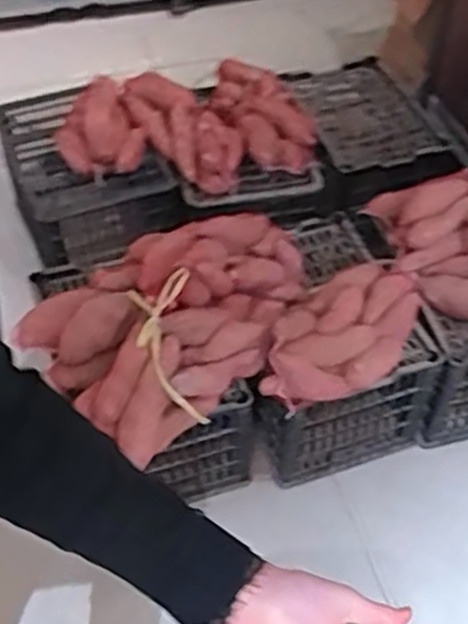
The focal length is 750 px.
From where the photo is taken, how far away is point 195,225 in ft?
5.346

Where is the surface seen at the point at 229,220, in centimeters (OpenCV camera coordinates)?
(-0.6, -18.0, 163.5)

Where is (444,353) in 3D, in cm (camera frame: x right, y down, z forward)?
(44.0, 9.0, 156.5)

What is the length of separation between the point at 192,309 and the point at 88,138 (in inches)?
28.55

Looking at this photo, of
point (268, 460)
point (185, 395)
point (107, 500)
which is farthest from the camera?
point (268, 460)

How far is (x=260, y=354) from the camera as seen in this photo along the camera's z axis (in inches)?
55.83

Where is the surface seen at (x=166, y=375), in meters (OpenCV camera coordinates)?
(-0.120, 0.118, 1.354)

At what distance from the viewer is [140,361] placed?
1.409 m

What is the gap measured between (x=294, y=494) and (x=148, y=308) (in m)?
0.576

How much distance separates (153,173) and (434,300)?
2.564 ft

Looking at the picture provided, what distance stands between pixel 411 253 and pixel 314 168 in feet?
1.567

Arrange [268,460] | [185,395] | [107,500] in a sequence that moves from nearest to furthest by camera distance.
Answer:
[107,500], [185,395], [268,460]

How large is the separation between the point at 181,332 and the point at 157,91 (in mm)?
956

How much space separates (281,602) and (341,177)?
1721 millimetres

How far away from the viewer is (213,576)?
47.8cm

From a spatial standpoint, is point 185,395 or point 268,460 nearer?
point 185,395

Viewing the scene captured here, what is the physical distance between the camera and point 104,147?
1944mm

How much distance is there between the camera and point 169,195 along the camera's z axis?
1974mm

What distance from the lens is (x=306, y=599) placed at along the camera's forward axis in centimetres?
49.4

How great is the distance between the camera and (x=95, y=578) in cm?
155.6

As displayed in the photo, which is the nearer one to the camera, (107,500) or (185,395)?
(107,500)

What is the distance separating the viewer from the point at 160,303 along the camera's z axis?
1.418m
